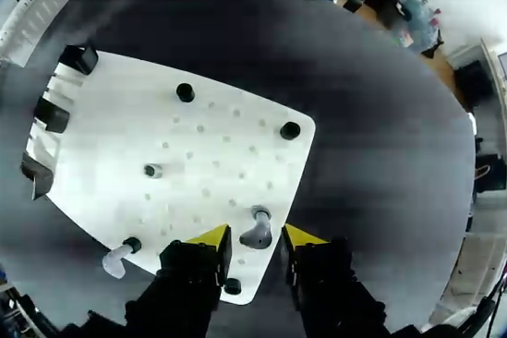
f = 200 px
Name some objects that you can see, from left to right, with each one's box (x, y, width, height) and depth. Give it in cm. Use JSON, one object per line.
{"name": "white perforated board", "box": [28, 52, 287, 253], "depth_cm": 12.6}
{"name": "gray plastic hook", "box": [102, 237, 39, 42], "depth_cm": 8.3}
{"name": "black plastic bracket", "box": [122, 236, 20, 18], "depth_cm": 10.9}
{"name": "black plastic bracket", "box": [176, 83, 19, 20], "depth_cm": 12.3}
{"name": "black plastic bracket", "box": [224, 278, 18, 18], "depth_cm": 11.5}
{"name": "gray plastic hook", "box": [239, 206, 33, 43], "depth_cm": 9.8}
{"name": "black plastic bracket", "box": [280, 122, 21, 18], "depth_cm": 13.1}

